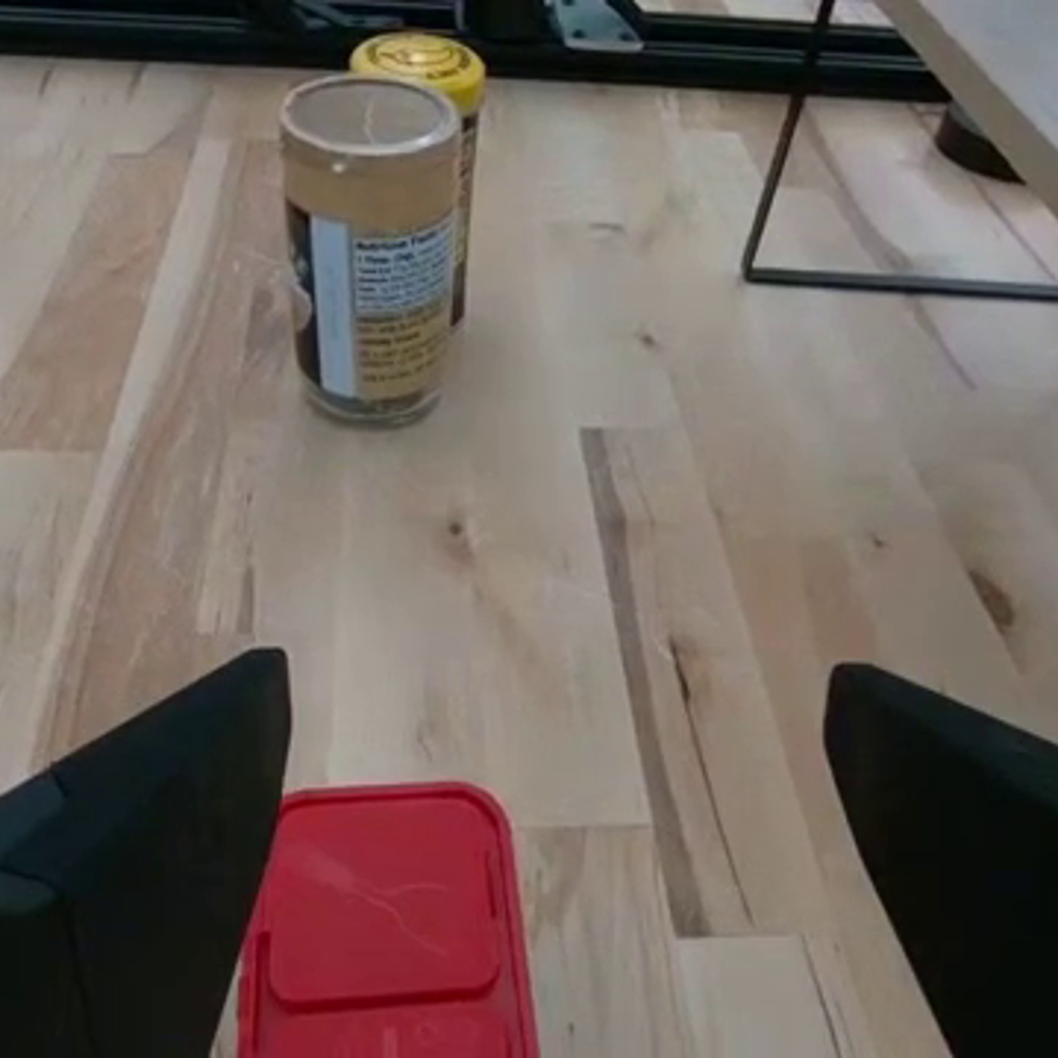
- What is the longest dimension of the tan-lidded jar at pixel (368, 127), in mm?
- 117 millimetres.
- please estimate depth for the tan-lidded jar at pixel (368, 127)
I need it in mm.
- 299 millimetres.
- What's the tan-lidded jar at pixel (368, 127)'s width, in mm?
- 54 millimetres.
